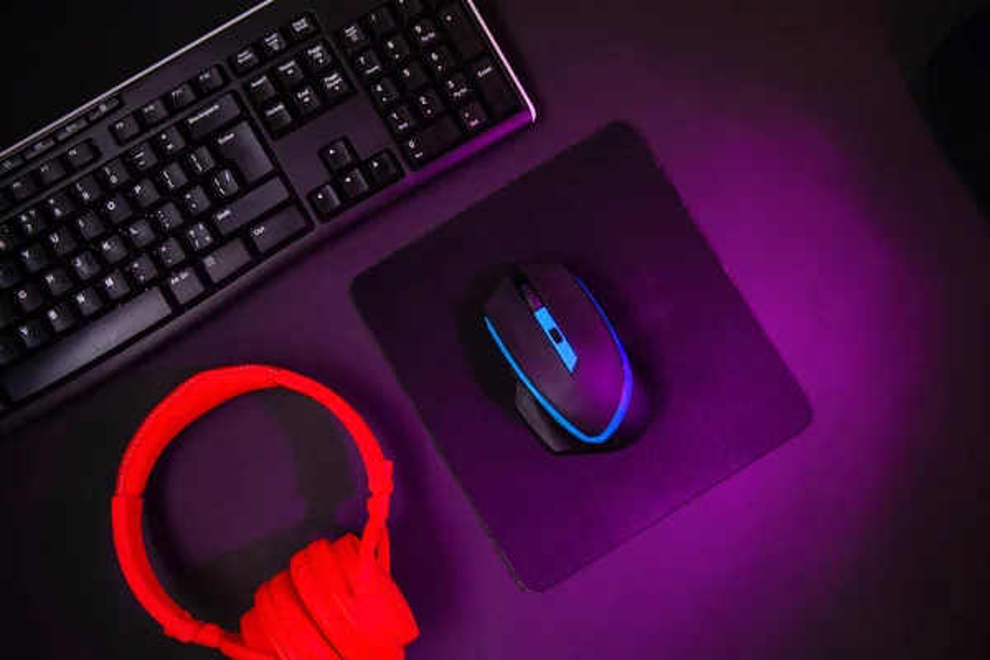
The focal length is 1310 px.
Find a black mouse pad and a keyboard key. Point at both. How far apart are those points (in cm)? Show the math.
Black mouse pad: pixel (645, 312), depth ≈ 81.3 cm
Keyboard key: pixel (249, 207), depth ≈ 80.2 cm
Difference in the image plane ≈ 25.3 cm
Depth difference = 81.3 - 80.2 = 1.1 cm
Distance = √(difference in the image plane² + depth difference²) = √(25.3² + 1.1²) = 25.3 cm
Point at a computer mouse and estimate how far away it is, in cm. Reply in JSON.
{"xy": [566, 362], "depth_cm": 75.8}
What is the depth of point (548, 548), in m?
0.80
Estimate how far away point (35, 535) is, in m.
0.83
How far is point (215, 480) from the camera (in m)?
0.82
